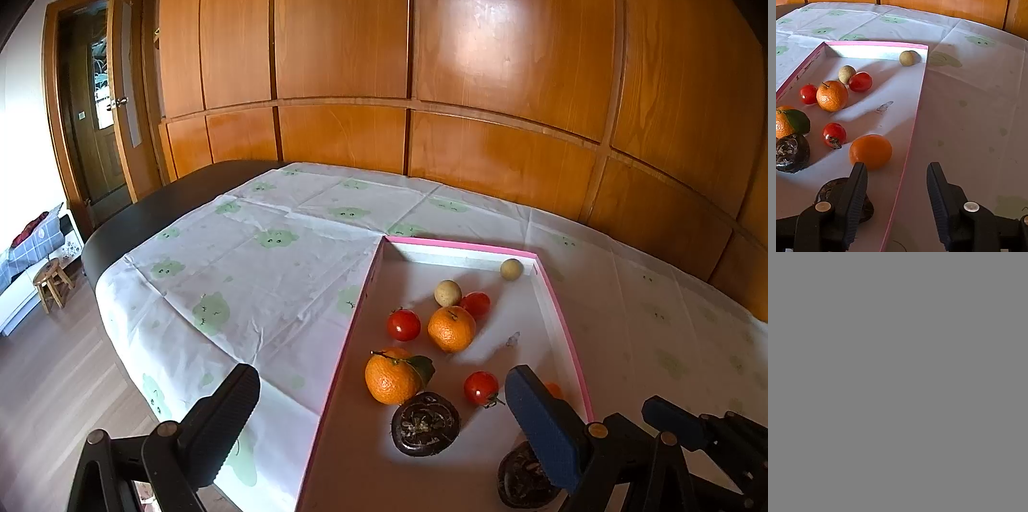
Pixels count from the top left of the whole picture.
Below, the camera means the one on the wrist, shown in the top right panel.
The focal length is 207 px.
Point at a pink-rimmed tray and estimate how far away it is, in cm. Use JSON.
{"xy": [911, 113], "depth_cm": 24.6}
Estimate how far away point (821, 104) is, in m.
0.234
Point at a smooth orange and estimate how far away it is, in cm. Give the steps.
Location: (871, 151)
Edge pixels: (851, 143), (889, 159)
Apparent size = √((889 − 851)² + (159 − 143)²) = 41 px
Physical size ≈ 3.8 cm
Depth = focal length × physical size / apparent size = 207 × 3.8 / 41 = 19.2 cm
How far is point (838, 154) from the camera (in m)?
0.210
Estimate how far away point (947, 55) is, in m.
0.339
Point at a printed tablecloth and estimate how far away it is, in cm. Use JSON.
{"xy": [1018, 113], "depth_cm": 24.8}
